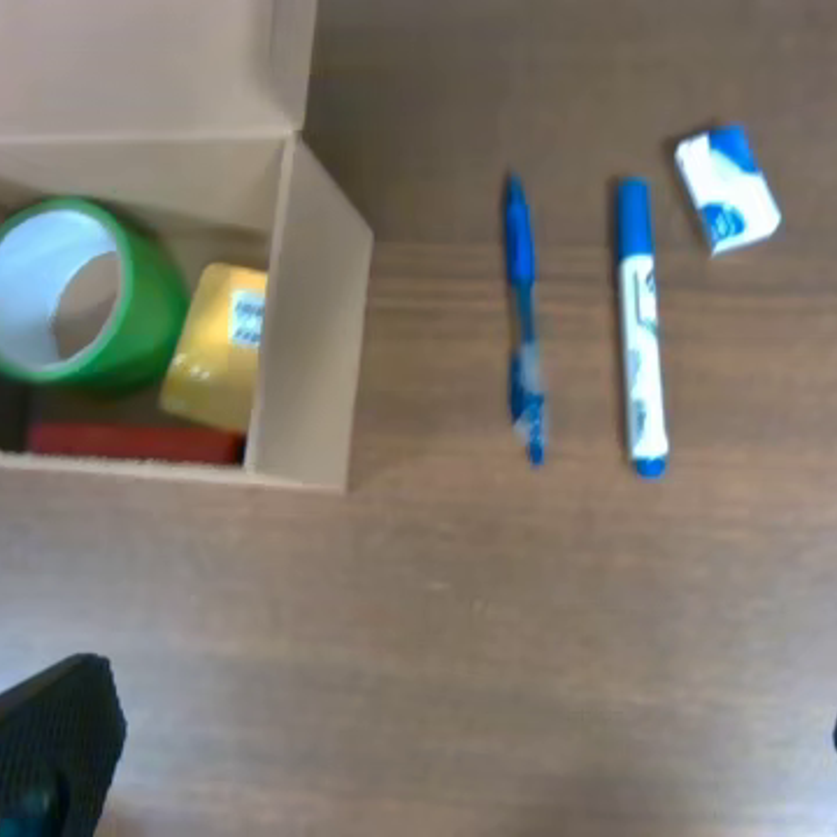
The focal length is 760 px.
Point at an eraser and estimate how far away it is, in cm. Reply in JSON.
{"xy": [728, 189], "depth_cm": 34.7}
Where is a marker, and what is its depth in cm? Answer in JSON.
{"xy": [640, 326], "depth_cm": 34.6}
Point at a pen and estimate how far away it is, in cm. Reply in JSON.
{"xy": [524, 315], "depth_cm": 36.4}
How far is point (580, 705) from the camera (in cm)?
33.8
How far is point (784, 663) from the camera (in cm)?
32.7
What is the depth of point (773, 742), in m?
0.32
